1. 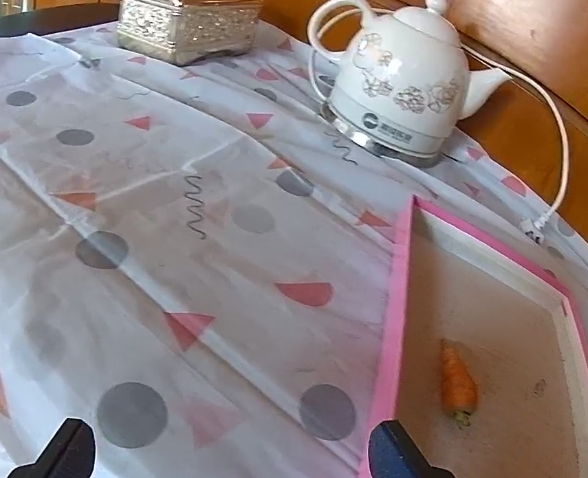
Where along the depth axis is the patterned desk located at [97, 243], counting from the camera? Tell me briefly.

About 22.2 cm.

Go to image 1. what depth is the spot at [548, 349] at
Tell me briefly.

Maybe 30.1 cm.

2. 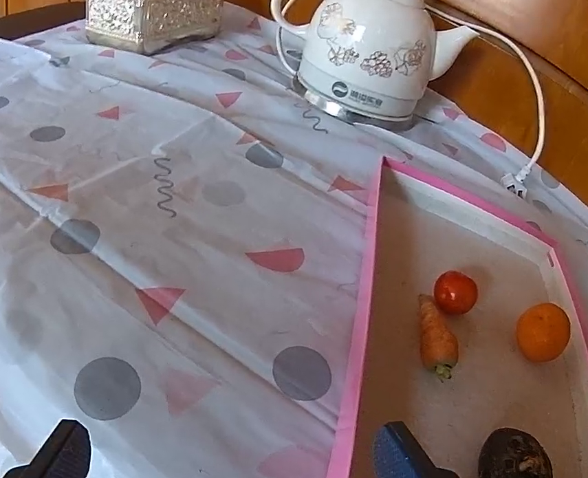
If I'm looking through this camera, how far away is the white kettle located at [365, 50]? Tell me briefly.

That's 40.3 cm.

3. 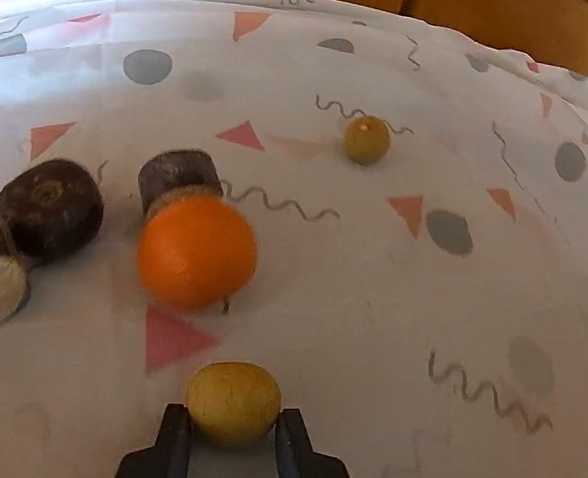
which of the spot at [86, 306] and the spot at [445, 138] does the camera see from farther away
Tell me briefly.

The spot at [445, 138] is the farther one.

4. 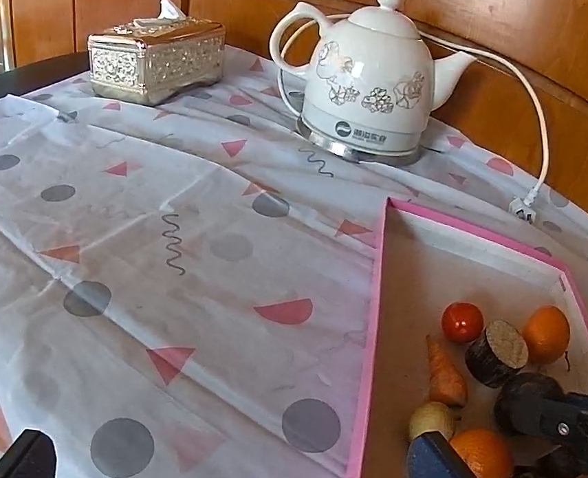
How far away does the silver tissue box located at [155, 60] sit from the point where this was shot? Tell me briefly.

Roughly 47.5 cm from the viewpoint.

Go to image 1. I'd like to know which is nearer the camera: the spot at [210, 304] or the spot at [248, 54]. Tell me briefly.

The spot at [210, 304], I think.

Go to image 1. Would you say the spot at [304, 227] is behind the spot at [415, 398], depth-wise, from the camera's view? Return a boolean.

true

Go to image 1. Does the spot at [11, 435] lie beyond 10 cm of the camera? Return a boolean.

true

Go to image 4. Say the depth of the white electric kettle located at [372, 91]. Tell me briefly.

Depth: 41.5 cm.

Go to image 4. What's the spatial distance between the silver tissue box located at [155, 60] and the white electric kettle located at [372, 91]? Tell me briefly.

They're about 26.3 cm apart.

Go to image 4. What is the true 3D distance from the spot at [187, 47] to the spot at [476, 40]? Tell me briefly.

My estimate is 37.4 cm.

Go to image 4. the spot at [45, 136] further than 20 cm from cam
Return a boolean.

true

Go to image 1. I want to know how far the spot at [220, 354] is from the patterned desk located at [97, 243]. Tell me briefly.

It's about 9.8 cm.

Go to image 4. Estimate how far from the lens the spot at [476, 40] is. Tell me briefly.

Around 47.0 cm.

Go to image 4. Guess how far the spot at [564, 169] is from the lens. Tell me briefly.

The camera is 47.4 cm from the spot at [564, 169].

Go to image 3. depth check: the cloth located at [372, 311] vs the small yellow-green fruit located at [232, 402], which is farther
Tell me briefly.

The cloth sits farther back.

